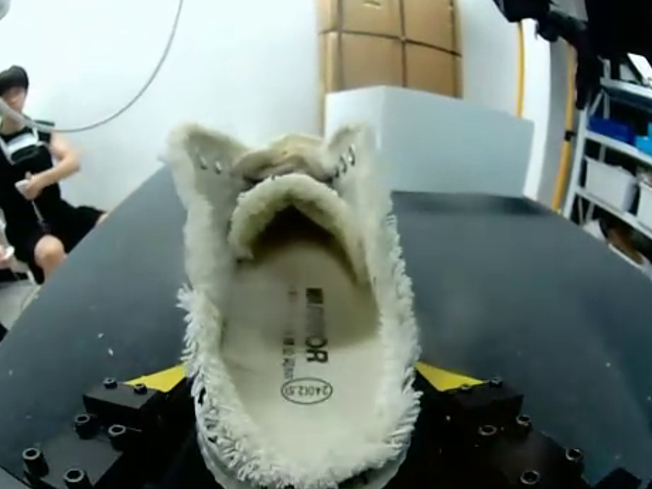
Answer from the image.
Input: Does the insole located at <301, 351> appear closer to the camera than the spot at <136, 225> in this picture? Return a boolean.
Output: True
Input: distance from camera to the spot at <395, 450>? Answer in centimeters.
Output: 6.1 cm.
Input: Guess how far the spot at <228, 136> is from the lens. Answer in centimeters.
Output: 14.8 cm.
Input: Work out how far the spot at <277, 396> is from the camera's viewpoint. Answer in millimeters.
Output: 87 mm.
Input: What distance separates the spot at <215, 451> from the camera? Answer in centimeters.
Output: 5.9 cm.
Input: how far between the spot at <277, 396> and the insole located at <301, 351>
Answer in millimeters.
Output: 24 mm.
